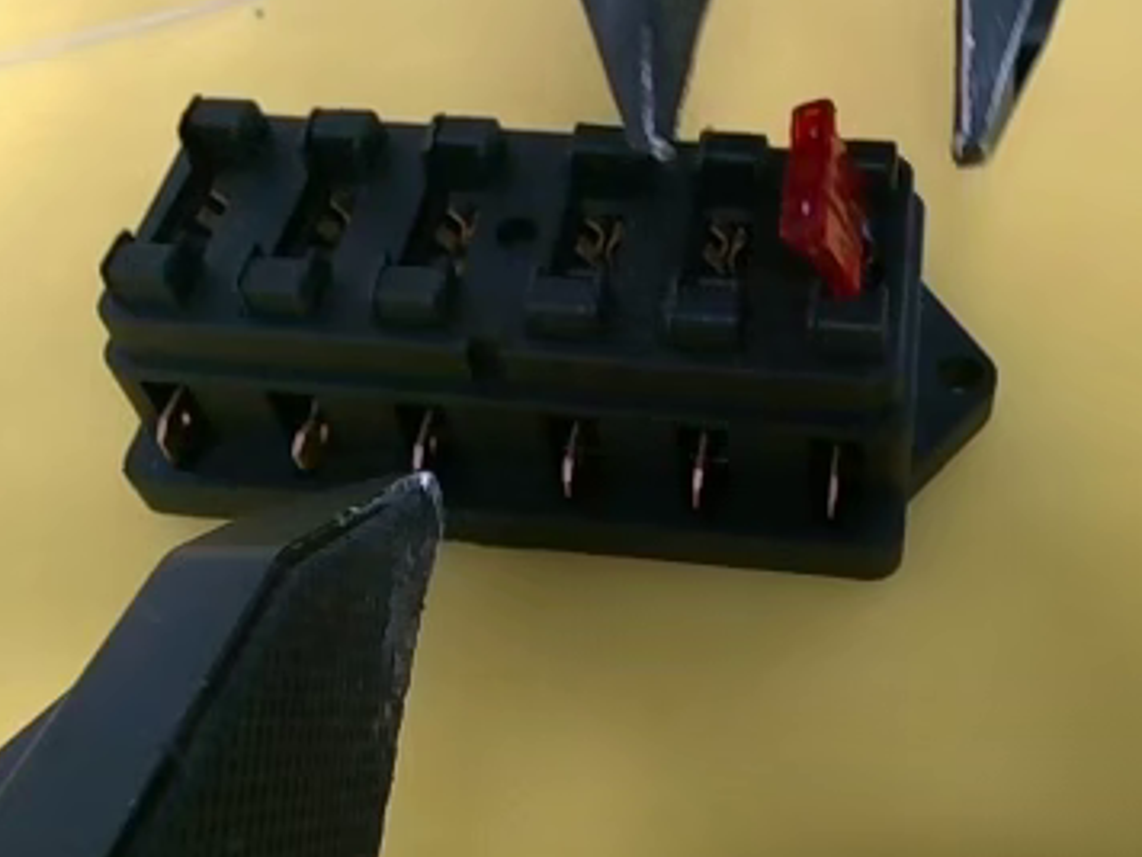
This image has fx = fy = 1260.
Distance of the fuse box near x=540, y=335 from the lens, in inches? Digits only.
5.4
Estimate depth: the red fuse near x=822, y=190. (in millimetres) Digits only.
137
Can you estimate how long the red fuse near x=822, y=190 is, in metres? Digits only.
0.020
